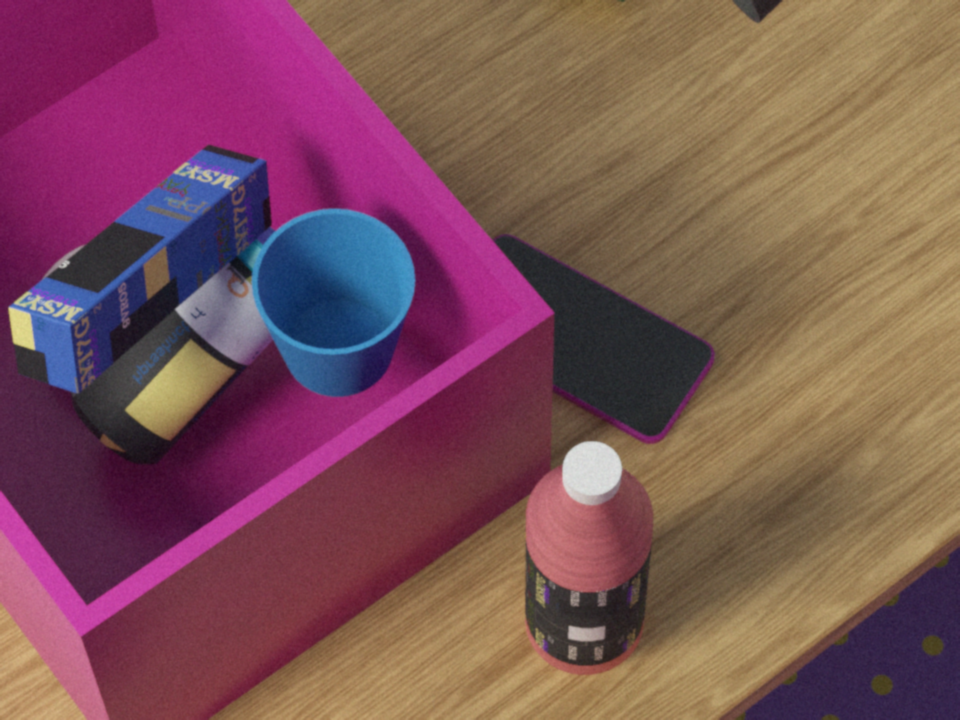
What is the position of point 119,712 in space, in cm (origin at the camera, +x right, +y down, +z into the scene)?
(-19.4, 19.0, 172.8)

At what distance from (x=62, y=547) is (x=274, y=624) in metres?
0.163

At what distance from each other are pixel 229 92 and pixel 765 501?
40.8 cm

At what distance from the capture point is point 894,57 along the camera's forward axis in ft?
6.596

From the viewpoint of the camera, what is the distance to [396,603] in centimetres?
185.5

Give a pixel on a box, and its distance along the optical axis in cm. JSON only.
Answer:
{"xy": [140, 268], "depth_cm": 169.5}

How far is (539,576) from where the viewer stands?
173.3 centimetres

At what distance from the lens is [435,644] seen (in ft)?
6.050

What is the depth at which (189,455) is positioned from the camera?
74.56 inches

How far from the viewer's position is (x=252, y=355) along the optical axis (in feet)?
5.990

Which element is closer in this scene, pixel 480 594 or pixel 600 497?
pixel 600 497

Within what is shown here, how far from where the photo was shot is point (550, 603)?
1.753 meters

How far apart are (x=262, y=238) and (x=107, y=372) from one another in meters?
0.117

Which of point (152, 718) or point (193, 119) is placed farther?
point (193, 119)

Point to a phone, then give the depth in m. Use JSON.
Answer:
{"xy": [613, 348], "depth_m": 1.916}

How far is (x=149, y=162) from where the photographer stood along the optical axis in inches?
77.94

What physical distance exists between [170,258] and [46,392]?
22.8cm

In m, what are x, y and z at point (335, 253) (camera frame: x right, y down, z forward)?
(-0.081, -0.059, 1.790)

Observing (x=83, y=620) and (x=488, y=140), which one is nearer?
(x=83, y=620)
